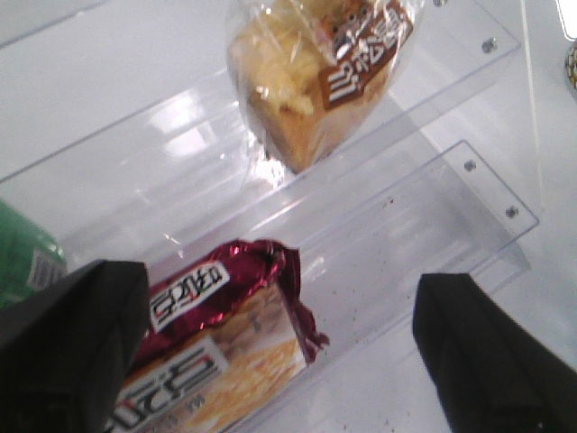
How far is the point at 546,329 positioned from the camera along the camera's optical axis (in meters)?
0.309

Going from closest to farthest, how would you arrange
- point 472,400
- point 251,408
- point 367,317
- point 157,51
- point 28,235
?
point 472,400 < point 28,235 < point 251,408 < point 367,317 < point 157,51

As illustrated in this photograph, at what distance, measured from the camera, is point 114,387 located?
3.31 inches

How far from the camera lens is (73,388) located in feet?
0.219

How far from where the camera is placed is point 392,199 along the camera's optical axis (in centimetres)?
35.1

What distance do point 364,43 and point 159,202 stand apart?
218 millimetres

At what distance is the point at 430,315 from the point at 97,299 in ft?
0.236

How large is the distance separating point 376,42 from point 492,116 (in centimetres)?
23.2

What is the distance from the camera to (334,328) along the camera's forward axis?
1.016 feet

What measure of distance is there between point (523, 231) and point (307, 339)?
0.640ft

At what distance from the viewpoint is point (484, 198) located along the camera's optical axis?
13.80 inches

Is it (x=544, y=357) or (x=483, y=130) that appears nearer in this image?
(x=544, y=357)

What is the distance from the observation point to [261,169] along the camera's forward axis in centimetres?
36.1

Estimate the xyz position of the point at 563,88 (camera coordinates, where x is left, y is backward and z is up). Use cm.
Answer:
(-24.3, -39.4, 9.5)

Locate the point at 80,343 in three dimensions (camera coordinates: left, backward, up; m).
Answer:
(0.036, -0.077, -0.025)

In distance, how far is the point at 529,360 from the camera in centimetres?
7.8

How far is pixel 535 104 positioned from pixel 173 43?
0.329 m

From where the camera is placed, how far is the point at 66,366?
0.071 metres

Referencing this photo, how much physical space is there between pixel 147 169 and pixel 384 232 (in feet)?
0.645

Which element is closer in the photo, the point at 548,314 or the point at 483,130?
the point at 548,314

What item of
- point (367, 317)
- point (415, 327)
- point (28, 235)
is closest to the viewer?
point (415, 327)

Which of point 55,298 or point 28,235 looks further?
point 28,235

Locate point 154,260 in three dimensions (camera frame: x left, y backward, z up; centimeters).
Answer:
(10.0, -32.9, -4.7)
